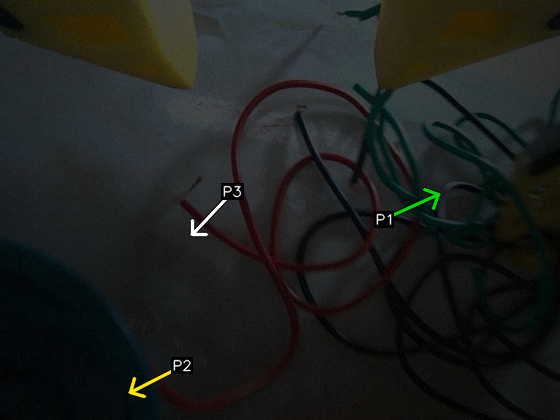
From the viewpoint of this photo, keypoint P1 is 177 millimetres away.
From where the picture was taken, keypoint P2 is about 80 millimetres away.
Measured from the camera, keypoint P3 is 155 millimetres away.
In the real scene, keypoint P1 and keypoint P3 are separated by 111 millimetres, point to point.
